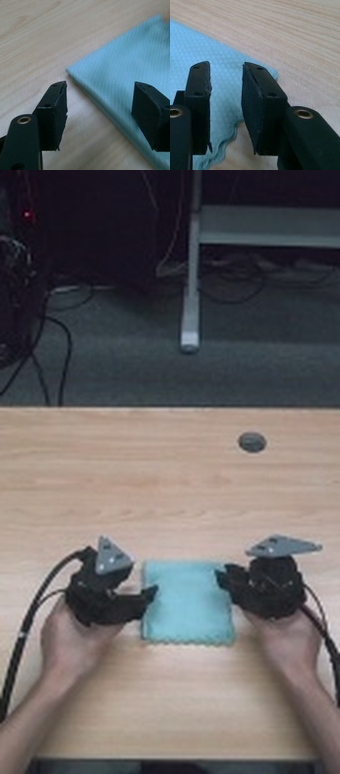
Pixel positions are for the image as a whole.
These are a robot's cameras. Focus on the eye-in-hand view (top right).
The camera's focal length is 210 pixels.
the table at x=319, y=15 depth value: 0.167 m
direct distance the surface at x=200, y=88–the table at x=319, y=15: 0.125 m
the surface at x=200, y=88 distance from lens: 0.074 m
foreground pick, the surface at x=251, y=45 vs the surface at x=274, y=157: the surface at x=274, y=157
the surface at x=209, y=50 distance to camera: 0.140 m
